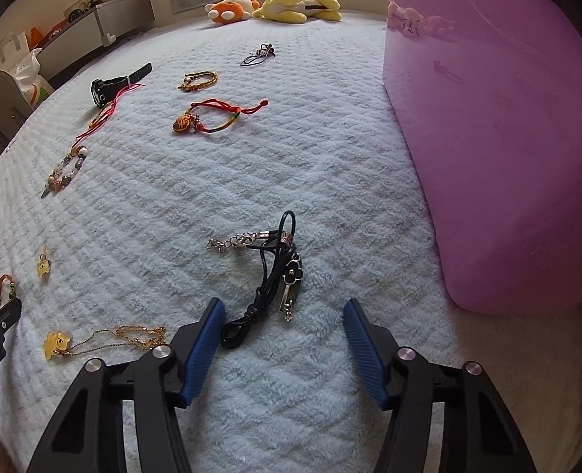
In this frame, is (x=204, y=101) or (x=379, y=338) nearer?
(x=379, y=338)

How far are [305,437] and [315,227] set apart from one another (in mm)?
106

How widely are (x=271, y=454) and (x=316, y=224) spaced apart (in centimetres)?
12.0

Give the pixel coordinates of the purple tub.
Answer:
(501, 176)

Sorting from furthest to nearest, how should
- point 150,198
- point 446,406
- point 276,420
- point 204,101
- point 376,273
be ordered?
point 204,101 → point 150,198 → point 376,273 → point 276,420 → point 446,406

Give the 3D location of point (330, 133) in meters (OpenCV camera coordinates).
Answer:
(0.032, -0.082, 0.181)

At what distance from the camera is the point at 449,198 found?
4.35 inches

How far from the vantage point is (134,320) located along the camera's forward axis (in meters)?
0.106

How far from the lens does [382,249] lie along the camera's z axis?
0.127 metres

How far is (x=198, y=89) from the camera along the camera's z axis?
0.237 metres

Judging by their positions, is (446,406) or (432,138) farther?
(432,138)

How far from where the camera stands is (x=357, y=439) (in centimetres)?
7.7

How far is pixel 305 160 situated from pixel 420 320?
12.3cm

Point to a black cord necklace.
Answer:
(270, 284)

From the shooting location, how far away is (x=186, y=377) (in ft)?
0.208

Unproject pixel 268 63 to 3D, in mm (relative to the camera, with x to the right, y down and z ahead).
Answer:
(-30, -244, 278)

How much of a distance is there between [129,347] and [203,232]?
78mm

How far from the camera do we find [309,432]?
0.080 m

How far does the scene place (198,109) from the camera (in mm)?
209
